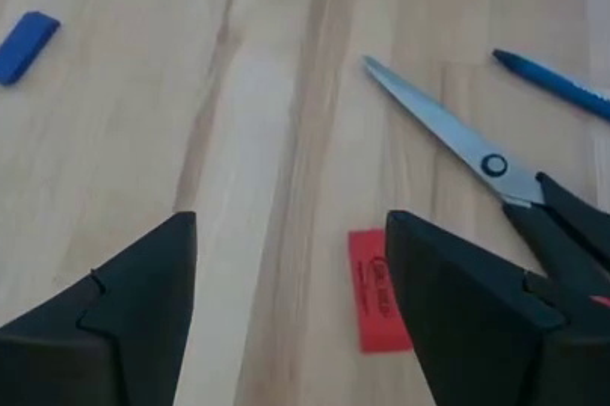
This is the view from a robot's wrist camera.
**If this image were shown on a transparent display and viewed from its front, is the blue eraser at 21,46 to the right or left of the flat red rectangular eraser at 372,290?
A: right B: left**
B

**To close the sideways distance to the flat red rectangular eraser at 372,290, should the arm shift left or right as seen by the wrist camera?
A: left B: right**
B

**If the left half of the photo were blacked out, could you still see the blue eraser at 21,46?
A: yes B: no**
B

